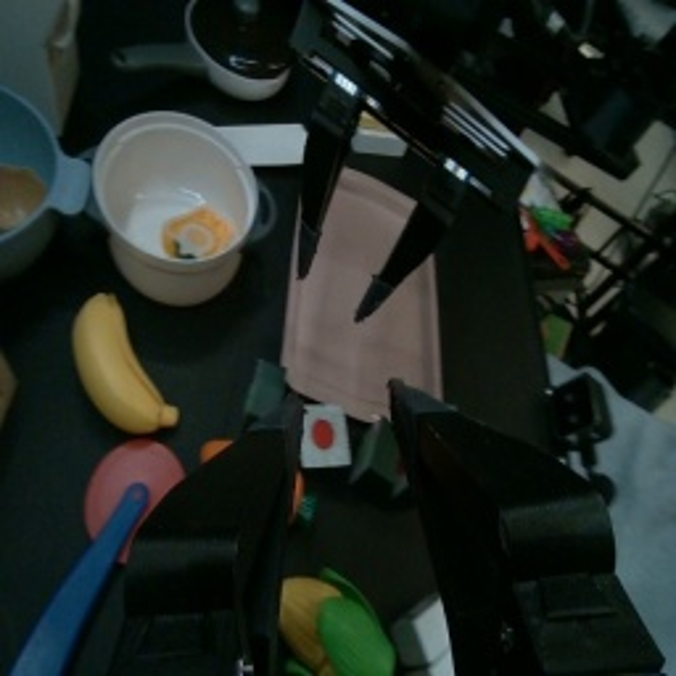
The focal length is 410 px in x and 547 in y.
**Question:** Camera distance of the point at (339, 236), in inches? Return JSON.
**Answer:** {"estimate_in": 16.4}

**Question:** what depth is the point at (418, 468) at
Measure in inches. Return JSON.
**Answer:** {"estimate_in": 4.8}

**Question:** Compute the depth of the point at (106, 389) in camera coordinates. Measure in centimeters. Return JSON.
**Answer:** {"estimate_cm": 25.9}

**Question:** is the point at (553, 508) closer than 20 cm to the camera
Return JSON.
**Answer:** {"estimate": true}

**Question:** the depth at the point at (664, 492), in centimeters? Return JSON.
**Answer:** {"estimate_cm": 49.2}

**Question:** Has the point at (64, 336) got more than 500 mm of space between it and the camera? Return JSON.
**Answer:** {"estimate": false}

